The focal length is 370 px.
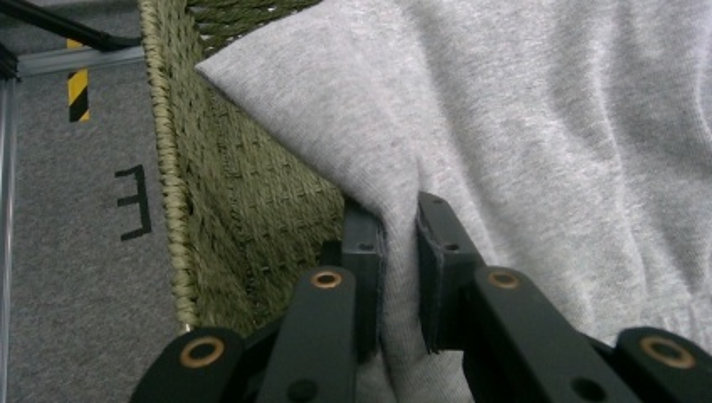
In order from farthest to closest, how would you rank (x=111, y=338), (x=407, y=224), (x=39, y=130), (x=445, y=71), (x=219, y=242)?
(x=39, y=130) → (x=111, y=338) → (x=219, y=242) → (x=445, y=71) → (x=407, y=224)

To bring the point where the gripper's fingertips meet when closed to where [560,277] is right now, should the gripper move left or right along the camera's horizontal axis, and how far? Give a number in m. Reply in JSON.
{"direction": "right", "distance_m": 0.052}

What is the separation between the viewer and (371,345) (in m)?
0.079

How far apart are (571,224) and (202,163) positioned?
0.503 feet

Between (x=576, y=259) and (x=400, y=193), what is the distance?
0.216 feet

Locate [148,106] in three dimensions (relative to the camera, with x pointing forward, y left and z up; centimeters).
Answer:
(102.0, 58.5, 26.8)

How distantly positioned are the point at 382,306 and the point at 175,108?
118 millimetres

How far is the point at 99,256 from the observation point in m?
0.838

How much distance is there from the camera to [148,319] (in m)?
0.787

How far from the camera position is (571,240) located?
111 millimetres

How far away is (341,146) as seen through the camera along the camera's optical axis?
3.28 inches

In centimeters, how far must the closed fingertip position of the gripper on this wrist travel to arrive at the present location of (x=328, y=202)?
13.2

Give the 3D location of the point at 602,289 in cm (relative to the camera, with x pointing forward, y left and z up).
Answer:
(11.1, -7.5, -2.7)

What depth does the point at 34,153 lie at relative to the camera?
937 millimetres

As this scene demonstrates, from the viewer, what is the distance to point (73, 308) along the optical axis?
0.789 m

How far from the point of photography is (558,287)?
0.109m

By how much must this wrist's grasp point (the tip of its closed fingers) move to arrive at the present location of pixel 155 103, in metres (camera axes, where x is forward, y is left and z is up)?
(0.018, 0.083, 0.043)

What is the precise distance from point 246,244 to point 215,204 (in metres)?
0.053

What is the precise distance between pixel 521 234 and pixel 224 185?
0.570 feet

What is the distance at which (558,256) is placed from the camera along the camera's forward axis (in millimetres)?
110

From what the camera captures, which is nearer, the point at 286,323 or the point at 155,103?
the point at 286,323

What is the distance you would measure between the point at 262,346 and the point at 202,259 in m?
0.071

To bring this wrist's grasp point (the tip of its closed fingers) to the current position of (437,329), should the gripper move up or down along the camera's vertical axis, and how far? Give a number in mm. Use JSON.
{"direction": "down", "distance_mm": 19}

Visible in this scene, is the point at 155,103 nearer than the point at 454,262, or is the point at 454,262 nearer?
the point at 454,262

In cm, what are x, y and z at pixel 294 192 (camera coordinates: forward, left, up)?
(24.4, 4.1, 0.6)

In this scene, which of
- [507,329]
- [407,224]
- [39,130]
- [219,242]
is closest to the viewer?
[507,329]
